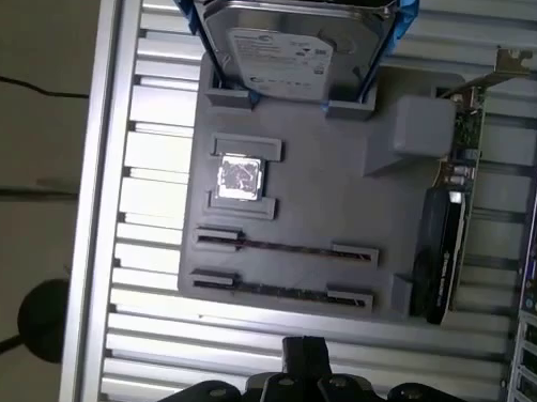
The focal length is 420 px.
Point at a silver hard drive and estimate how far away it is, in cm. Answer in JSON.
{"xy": [286, 49], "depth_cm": 24.7}
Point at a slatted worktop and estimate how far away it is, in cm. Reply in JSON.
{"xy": [144, 331], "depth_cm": 36.9}
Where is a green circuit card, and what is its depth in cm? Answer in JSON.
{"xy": [439, 263], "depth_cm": 27.4}
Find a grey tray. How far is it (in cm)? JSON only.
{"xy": [333, 198], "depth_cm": 34.7}
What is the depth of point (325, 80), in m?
0.288
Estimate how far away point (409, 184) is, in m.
0.343
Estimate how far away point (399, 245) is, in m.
0.344
